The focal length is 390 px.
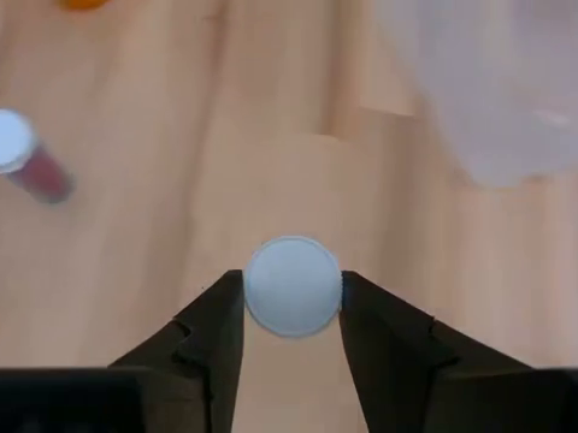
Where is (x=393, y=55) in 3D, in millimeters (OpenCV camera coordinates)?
(73, -113, 282)

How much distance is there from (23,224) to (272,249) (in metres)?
0.176

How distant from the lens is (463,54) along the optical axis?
294mm

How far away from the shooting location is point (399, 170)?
26.0cm

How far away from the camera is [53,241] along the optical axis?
0.677ft

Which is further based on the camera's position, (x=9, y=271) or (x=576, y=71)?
(x=576, y=71)

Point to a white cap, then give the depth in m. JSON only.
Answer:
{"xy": [292, 285], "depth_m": 0.101}

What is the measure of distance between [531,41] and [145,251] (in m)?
0.319

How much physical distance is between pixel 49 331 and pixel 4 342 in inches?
0.89

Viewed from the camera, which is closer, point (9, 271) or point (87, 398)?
point (87, 398)

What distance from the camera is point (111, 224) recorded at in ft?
0.705

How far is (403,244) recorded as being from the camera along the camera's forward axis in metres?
0.247

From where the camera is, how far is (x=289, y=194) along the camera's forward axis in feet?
0.790

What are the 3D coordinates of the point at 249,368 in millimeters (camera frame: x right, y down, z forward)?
(-22, 83, 211)

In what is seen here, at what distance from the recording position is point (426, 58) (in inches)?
11.25

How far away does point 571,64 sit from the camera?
310 mm

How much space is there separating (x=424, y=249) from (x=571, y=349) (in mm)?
107
